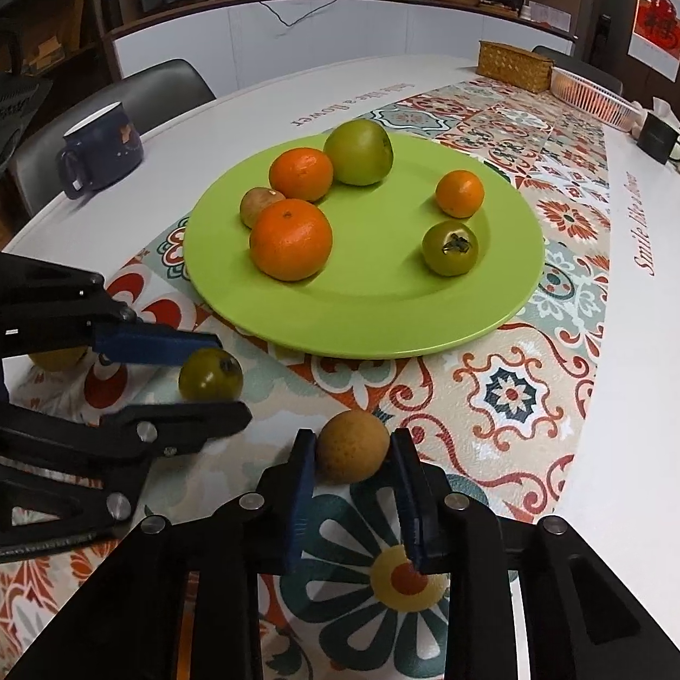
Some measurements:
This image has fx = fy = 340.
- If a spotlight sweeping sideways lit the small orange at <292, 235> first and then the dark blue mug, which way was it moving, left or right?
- left
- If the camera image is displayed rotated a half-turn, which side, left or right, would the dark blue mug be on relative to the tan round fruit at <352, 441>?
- right
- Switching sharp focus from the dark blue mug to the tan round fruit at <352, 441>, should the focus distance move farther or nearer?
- nearer
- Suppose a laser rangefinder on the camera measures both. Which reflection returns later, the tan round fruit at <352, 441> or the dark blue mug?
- the dark blue mug
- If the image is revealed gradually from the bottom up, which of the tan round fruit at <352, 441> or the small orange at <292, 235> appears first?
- the tan round fruit
